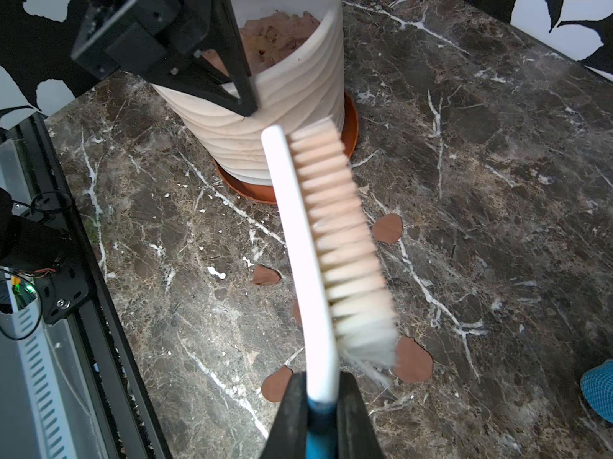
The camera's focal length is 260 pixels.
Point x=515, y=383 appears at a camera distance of 249mm.
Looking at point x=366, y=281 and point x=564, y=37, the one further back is point x=564, y=37.
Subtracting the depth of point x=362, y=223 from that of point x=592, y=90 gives 244mm.
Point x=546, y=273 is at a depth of 276mm.
